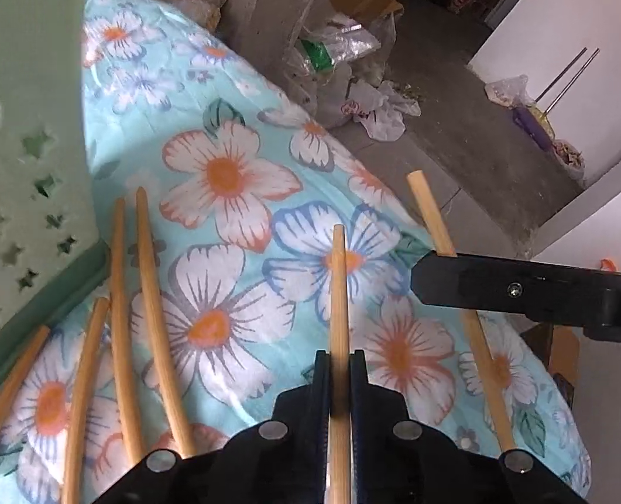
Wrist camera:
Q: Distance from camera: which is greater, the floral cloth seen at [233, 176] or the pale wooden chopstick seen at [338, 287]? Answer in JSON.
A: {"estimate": "floral cloth"}
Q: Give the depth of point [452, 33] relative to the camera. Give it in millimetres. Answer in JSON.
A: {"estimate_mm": 2572}
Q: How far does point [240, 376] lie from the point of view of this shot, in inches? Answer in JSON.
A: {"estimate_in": 5.0}
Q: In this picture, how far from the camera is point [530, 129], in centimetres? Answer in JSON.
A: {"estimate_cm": 185.5}
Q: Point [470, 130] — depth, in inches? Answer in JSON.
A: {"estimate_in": 58.9}
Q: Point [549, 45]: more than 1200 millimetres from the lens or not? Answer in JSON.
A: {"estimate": true}
